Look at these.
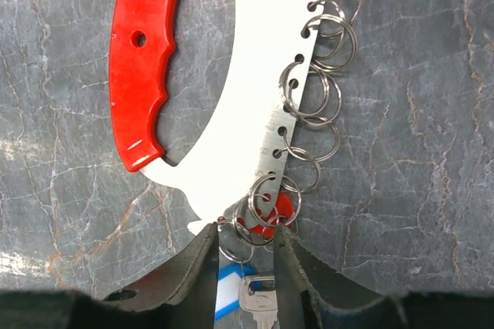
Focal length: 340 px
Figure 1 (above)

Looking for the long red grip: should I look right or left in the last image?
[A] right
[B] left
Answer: B
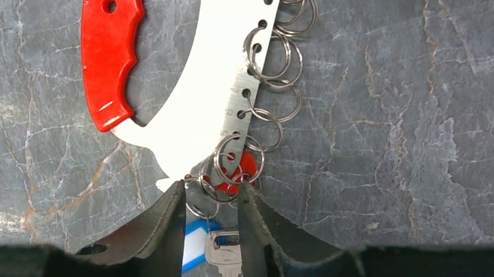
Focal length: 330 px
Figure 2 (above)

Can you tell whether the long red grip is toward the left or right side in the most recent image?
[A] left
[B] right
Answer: A
